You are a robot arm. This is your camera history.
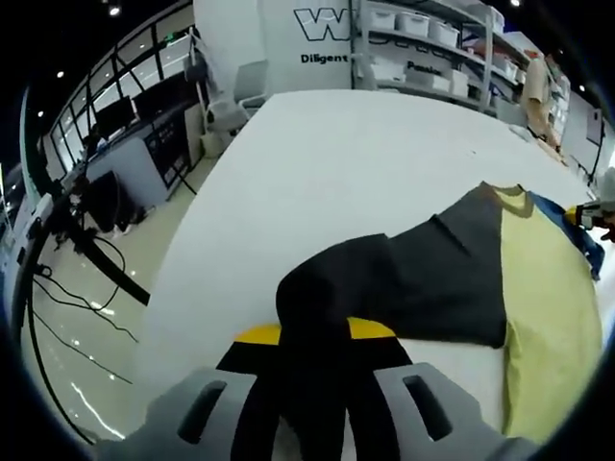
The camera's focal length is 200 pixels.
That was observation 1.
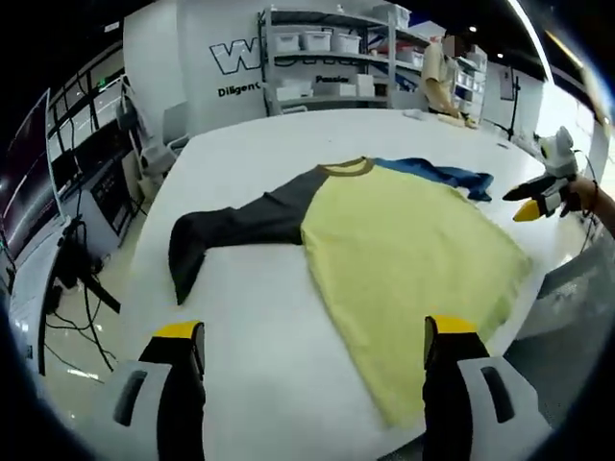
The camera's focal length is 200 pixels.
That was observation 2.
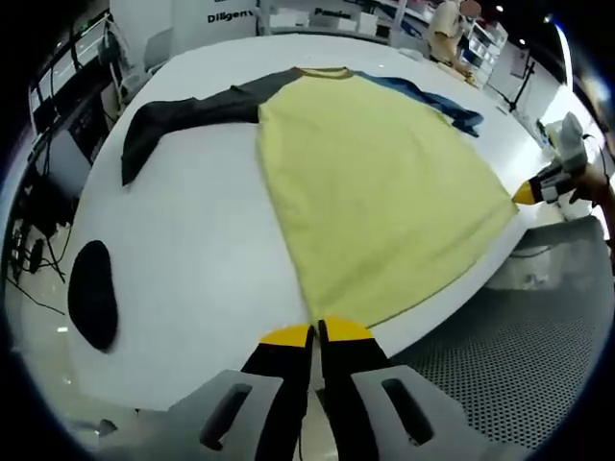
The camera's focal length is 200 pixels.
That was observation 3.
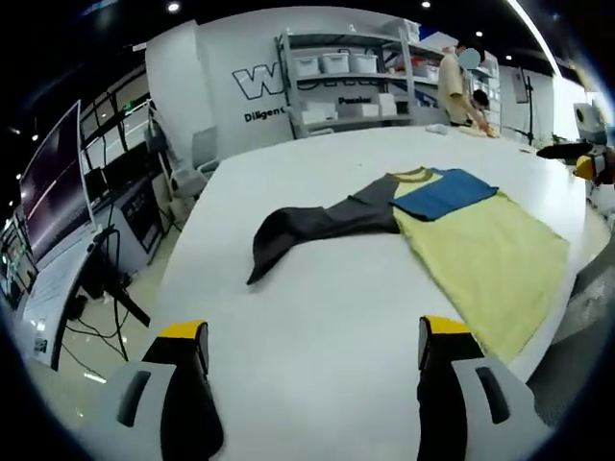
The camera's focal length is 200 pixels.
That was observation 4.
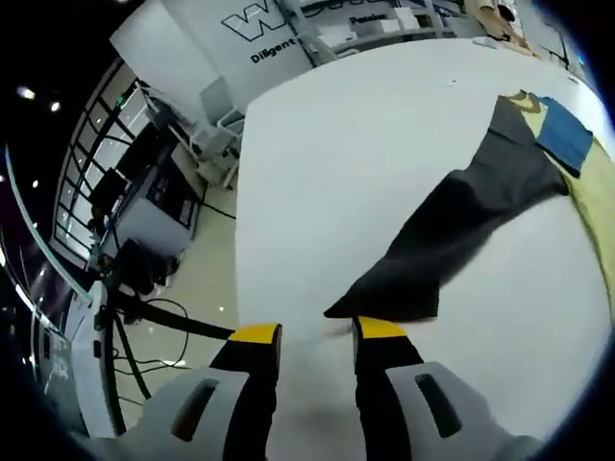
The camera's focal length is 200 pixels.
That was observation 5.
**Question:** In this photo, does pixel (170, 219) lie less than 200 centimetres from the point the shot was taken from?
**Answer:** yes

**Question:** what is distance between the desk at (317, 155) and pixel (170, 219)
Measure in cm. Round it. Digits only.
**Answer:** 164

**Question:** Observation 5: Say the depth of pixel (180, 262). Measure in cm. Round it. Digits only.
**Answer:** 163

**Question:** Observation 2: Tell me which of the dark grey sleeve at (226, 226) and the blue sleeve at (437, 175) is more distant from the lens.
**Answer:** blue sleeve

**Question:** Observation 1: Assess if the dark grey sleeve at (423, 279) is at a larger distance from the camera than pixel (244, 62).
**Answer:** no

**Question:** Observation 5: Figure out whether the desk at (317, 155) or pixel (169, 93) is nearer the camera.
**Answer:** desk at (317, 155)

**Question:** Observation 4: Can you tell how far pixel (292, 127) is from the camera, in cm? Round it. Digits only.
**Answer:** 243

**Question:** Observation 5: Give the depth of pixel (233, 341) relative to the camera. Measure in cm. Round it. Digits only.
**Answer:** 8

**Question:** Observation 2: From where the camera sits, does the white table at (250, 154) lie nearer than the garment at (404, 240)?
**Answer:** no

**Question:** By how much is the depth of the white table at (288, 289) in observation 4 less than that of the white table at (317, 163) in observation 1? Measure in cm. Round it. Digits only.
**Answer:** 5

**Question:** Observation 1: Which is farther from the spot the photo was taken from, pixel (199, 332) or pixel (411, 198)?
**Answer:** pixel (411, 198)

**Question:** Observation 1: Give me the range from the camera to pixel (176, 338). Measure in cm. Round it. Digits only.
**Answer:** 12

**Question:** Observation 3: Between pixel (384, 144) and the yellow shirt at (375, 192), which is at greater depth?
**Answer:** pixel (384, 144)

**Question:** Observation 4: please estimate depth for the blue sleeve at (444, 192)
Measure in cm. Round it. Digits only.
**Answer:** 35

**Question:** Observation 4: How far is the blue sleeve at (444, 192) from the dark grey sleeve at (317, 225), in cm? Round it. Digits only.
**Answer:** 28

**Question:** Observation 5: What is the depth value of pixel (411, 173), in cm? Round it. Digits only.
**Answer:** 19

